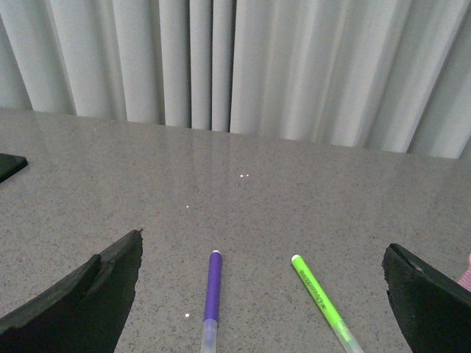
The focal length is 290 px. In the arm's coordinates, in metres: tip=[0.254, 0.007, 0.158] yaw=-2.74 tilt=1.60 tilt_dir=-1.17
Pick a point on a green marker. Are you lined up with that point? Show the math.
Green marker: at (349, 342)
Spot straight below the gripper: below the image
Offset right in the image ≈ 0.111 m
Offset up in the image ≈ 0.104 m
Image right, in the arm's axes = (cos(yaw), sin(yaw)) = (cos(-2.74), sin(-2.74)) = (-0.920, -0.391)
Image up, in the arm's axes = (-sin(yaw), cos(yaw)) = (0.391, -0.920)
Move = offset right · image right + offset up · image up = 0.111 · (-0.920, -0.391) + 0.104 · (0.391, -0.920) = (-0.061, -0.139) m
Goal = tip + move = (0.254, 0.007) + (-0.061, -0.139) = (0.193, -0.132) m
Distance to move = √((-0.061)² + (-0.139)²) = 0.152 m
Lined up (within 0.02 m)? 0.152 ≥ 0.02, so no
